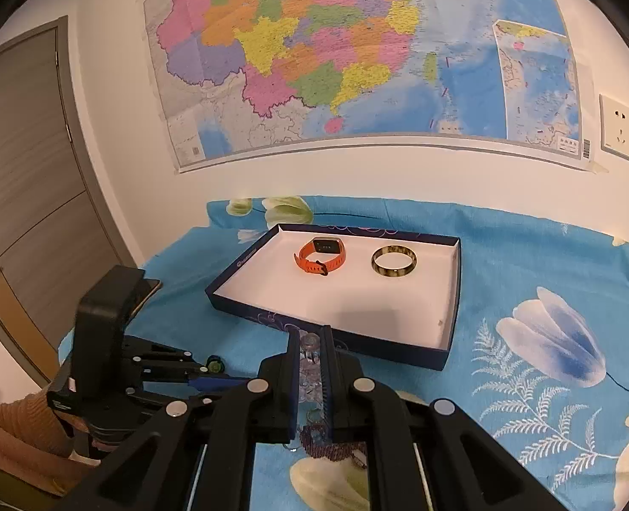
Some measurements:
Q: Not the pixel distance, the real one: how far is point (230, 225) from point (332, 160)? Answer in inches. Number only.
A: 12.4
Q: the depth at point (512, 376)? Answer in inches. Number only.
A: 6.6
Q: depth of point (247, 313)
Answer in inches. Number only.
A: 11.6
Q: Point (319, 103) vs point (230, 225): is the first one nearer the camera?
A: Yep.
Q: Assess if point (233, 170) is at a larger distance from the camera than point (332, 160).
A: Yep.
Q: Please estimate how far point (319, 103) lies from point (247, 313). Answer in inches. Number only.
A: 13.7
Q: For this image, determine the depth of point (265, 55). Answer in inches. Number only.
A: 14.4
